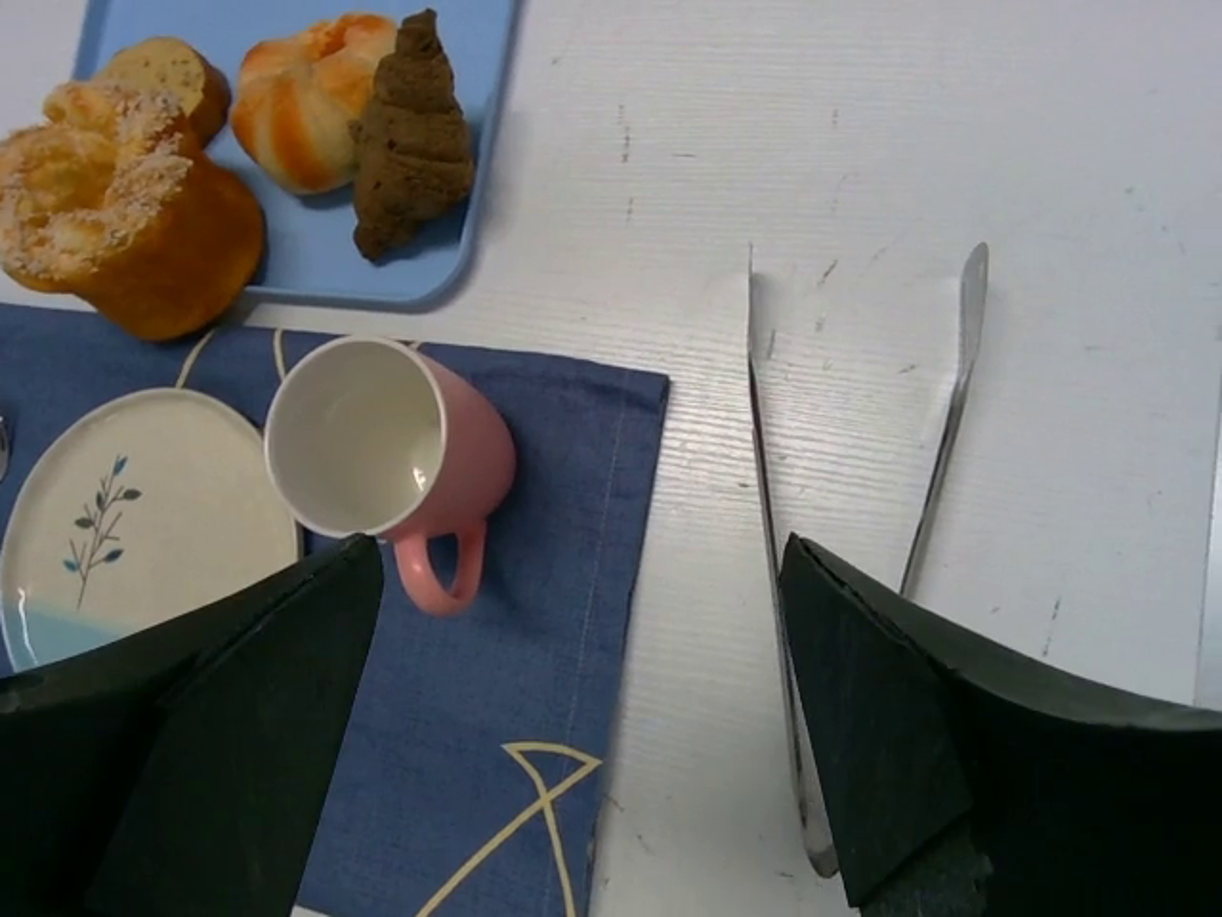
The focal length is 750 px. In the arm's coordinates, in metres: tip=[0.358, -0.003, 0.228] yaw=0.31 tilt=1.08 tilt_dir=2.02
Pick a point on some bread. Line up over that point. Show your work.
Bread: at (312, 96)
Where the gripper would land: (713, 581)
Offset right in the picture ≈ -0.197 m
Offset up in the picture ≈ 0.249 m
Picture right, in the arm's axes = (cos(yaw), sin(yaw)) = (cos(0.31), sin(0.31)) = (0.952, 0.305)
Picture up, in the arm's axes = (-sin(yaw), cos(yaw)) = (-0.305, 0.952)
Move = offset right × picture right + offset up × picture up = -0.197 × (0.952, 0.305) + 0.249 × (-0.305, 0.952) = (-0.263, 0.177) m
Target = tip + move = (0.358, -0.003) + (-0.263, 0.177) = (0.095, 0.174) m
Distance to move = √((-0.263)² + 0.177²) = 0.317 m
Lined up before the move (within 0.02 m)? 0.317 ≥ 0.02, so no
